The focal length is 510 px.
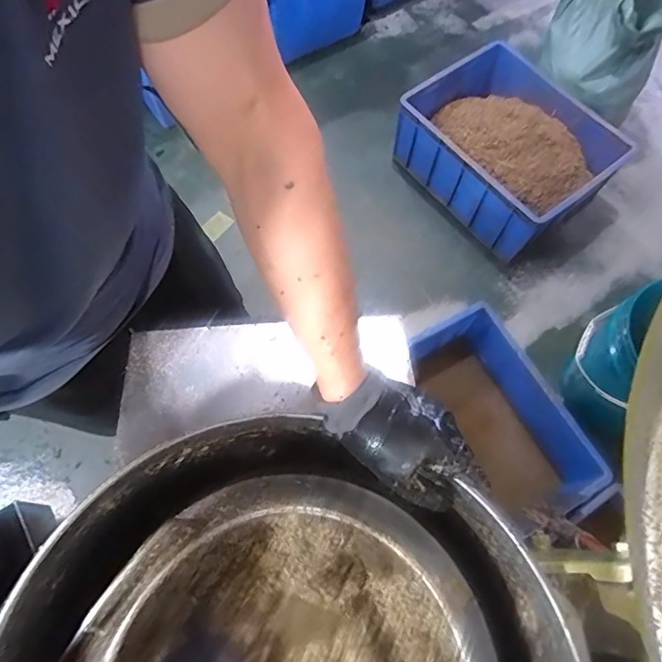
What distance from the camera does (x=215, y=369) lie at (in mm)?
547

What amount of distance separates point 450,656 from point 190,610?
28.9 cm

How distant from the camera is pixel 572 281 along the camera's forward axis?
1.46m

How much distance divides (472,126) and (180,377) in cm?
120.7

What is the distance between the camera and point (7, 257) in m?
0.27

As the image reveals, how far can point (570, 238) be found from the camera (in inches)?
61.22

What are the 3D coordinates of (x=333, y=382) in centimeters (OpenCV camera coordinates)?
(0.2, 4.3, 42.6)

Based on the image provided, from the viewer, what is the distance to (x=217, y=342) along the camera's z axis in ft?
1.84

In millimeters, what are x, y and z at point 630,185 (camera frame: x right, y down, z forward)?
(978, -477, 1654)

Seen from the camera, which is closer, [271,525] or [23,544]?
[271,525]

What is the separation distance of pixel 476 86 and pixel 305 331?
147.6 cm

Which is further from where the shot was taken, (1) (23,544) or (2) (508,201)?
(2) (508,201)

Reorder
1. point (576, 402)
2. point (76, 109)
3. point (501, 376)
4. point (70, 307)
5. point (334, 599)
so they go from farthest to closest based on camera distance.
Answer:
point (501, 376)
point (576, 402)
point (334, 599)
point (70, 307)
point (76, 109)

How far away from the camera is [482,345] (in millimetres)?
1340

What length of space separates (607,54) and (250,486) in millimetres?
1484

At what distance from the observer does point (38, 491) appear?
1.22 m

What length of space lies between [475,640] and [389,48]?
6.102 ft

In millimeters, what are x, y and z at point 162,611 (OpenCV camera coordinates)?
(-188, 312, 584)

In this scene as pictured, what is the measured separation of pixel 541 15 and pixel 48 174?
200.7 centimetres

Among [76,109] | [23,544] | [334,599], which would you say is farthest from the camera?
[23,544]

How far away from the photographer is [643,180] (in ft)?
5.45

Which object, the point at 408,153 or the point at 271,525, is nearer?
the point at 271,525

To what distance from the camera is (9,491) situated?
121.0 centimetres
